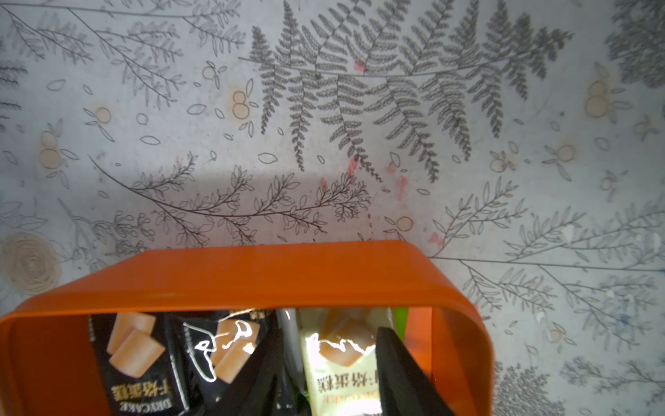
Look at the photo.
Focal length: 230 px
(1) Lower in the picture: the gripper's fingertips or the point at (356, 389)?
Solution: The point at (356, 389) is lower in the picture.
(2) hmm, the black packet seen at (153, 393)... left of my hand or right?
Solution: The black packet seen at (153, 393)? left.
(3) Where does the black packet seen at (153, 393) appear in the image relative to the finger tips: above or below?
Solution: In the image, the black packet seen at (153, 393) is below the finger tips.
